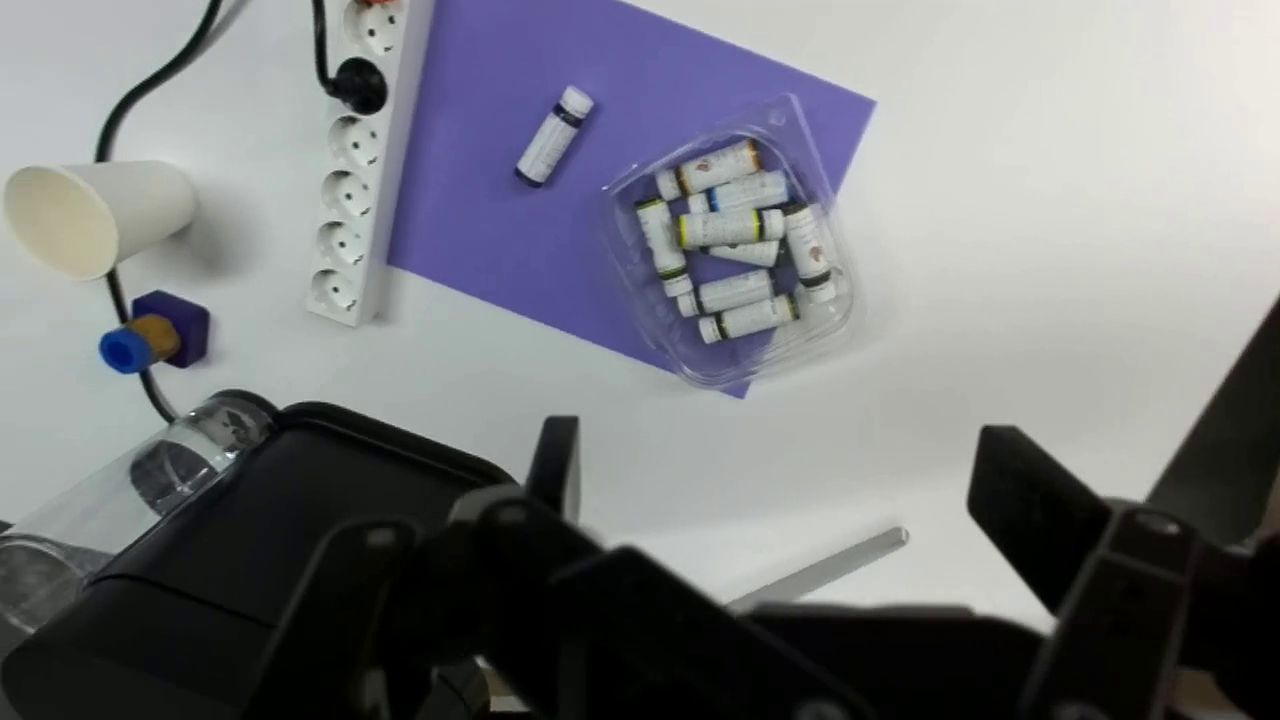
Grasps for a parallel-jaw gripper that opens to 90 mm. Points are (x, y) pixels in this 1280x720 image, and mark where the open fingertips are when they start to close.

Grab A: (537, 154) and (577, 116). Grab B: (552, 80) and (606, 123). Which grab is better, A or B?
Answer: B

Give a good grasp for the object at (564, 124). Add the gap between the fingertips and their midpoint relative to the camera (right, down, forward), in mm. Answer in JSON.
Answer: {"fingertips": [[533, 118], [580, 153]], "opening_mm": 44, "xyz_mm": [-66, -173, 558]}

